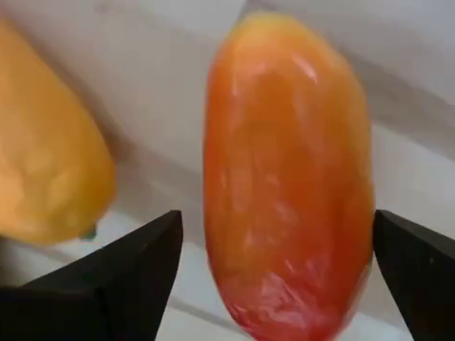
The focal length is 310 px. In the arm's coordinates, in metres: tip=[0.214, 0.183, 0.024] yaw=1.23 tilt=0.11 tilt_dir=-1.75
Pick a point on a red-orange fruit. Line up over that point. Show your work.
Red-orange fruit: at (289, 170)
Where the gripper would land: (279, 225)
Error right in the image ≈ 0.002 m
Error up in the image ≈ 0.025 m
Image right, in the arm's axes = (cos(yaw), sin(yaw)) = (cos(1.23), sin(1.23)) = (0.334, 0.942)
Image up, in the arm's axes = (-sin(yaw), cos(yaw)) = (-0.942, 0.334)
Move = error right × image right + error up × image up = 0.002 × (0.334, 0.942) + 0.025 × (-0.942, 0.334) = (-0.023, 0.010) m
Goal = tip + move = (0.214, 0.183) + (-0.023, 0.010) = (0.191, 0.193) m
Length of the move = √((-0.023)² + 0.010²) = 0.025 m
Lined up before the move (within 0.02 m)? 0.025 ≥ 0.02, so no
